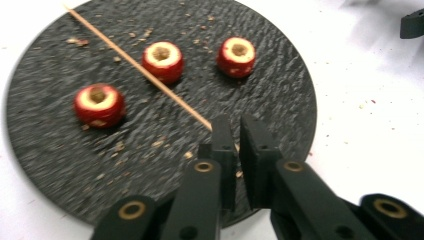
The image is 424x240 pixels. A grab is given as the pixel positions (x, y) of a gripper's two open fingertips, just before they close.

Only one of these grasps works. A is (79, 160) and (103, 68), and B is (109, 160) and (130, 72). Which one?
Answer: A

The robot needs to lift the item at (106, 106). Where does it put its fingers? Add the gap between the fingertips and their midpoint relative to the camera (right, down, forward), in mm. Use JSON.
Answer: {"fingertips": [[54, 118], [142, 102]], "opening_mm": 52, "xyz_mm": [-71, -7, 140]}

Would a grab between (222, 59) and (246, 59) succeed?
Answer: No

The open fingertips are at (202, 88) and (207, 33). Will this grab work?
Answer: No

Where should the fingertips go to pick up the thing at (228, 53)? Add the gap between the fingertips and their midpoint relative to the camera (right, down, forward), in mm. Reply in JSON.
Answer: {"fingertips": [[203, 58], [266, 64]], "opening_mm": 51, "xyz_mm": [18, -47, 176]}

